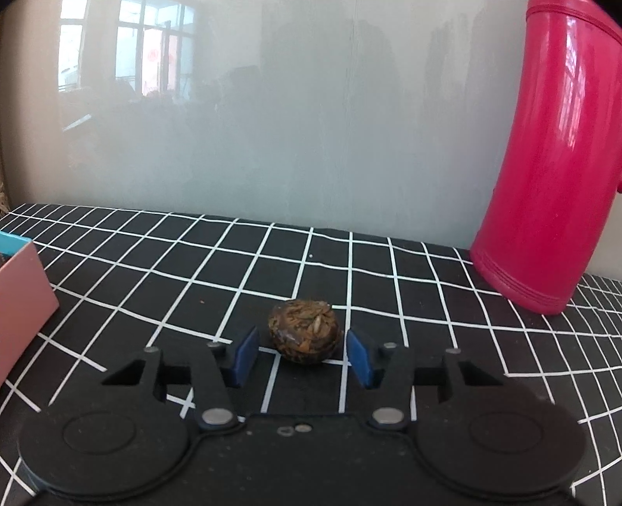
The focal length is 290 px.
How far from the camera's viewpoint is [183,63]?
24.9 centimetres

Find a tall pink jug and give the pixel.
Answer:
(552, 175)

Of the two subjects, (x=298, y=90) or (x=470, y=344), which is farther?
(x=298, y=90)

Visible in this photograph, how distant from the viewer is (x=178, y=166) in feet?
1.023

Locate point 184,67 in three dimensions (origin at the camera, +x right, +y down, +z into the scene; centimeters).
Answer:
(-13.9, -20.8, 25.2)

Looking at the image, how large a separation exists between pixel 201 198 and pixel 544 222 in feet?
1.197

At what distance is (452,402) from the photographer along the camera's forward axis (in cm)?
5.7

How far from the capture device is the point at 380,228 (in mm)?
326

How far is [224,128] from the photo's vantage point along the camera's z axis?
287 millimetres

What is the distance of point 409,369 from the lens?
75 millimetres

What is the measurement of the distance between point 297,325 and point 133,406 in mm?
106

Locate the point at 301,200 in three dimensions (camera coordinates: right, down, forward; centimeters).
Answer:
(-1.1, -5.9, 32.0)

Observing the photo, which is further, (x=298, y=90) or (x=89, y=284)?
(x=298, y=90)

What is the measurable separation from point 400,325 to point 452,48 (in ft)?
0.905

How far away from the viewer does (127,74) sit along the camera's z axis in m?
0.252

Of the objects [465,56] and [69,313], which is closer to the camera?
[69,313]

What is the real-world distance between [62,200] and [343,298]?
478mm

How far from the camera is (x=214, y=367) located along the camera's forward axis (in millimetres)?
76
